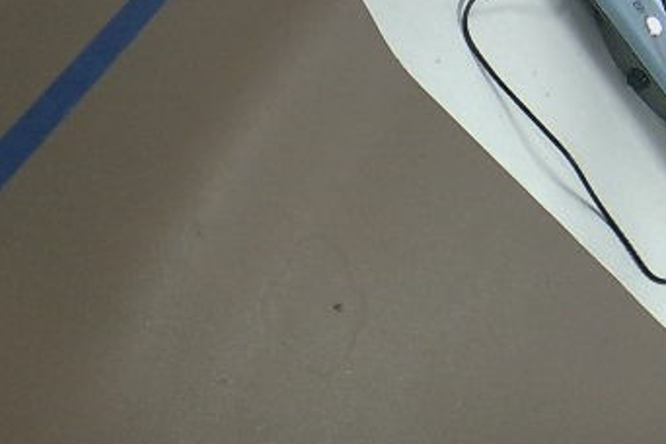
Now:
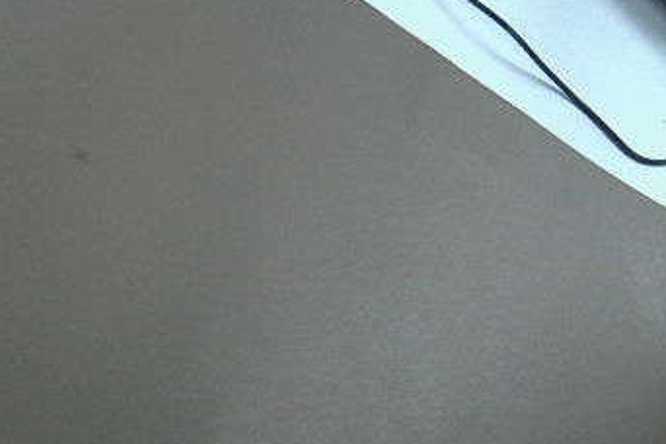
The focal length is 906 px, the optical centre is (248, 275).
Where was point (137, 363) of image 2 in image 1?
out of view
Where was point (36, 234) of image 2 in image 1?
[312, 371]
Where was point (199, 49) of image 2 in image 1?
[411, 221]
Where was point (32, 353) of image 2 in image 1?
out of view
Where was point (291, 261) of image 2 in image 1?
[466, 398]
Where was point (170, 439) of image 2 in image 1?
out of view
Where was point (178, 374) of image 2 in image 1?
out of view
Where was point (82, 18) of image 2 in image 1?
[337, 193]
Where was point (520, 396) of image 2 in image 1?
out of view
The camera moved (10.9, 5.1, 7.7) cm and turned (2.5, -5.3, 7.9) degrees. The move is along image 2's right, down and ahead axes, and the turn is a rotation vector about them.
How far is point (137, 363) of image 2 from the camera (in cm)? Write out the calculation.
In image 1: out of view, so can't triangulate
Estimated depth ≈ 22.6 cm
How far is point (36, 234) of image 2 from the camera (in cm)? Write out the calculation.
In image 1: (312, 371)
Lens distortion: small
With the camera's turn undone = (312, 371) rotated by (-2.5, 5.3, -7.9) degrees = (413, 397)
Shift in x = 413 − 36 = 377 px
Pixels from centre = 413 − 248 = 165 px
Depth = (focal length × move right − pixels from centre × move ahead) / shift = (906 × 10.9 − 165 × 7.7) / 377 = (9875.4 − 1270.5) / 377 = 8604.9 / 377 = 22.8 cm
